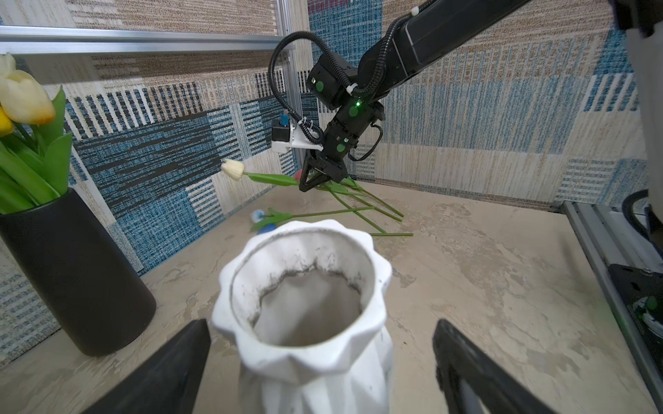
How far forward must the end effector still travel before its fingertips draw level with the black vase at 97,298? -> 16.1 centimetres
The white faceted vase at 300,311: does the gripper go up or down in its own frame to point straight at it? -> down
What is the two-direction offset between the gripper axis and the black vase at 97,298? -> left by 28.7 centimetres, down by 15.8 centimetres
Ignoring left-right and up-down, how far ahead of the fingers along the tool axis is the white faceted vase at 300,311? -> 3.4 centimetres
